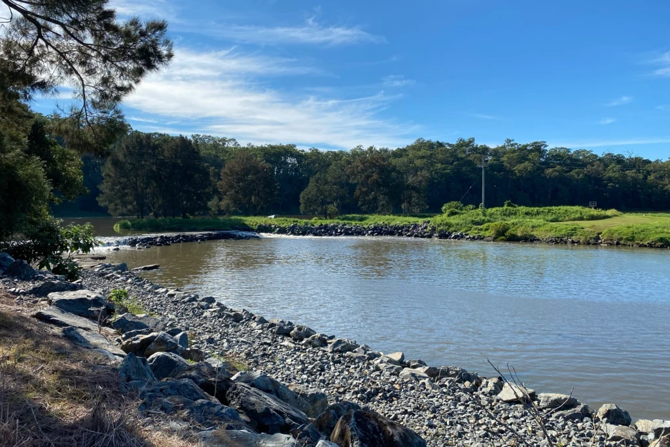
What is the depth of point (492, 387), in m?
7.957
